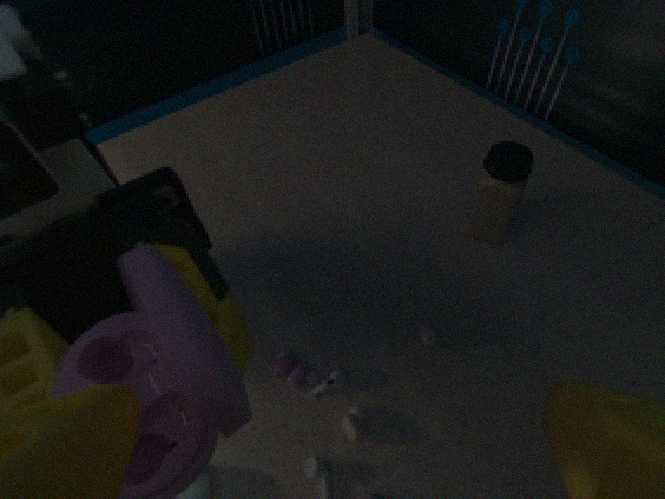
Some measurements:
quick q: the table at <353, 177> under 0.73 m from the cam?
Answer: yep
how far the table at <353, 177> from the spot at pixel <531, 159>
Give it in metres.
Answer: 0.222
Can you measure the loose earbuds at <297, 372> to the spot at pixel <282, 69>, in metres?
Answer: 0.555
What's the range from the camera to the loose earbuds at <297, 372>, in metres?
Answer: 0.361
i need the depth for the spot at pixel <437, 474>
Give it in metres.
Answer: 0.316
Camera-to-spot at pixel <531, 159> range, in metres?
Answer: 0.368
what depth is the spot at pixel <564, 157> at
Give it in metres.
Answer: 0.520
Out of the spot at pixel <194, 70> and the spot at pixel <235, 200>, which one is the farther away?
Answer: spot at pixel <194, 70>
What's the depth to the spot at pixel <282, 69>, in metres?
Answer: 0.709
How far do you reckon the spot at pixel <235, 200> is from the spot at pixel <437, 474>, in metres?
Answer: 0.378
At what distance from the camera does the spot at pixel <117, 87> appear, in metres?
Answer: 0.649
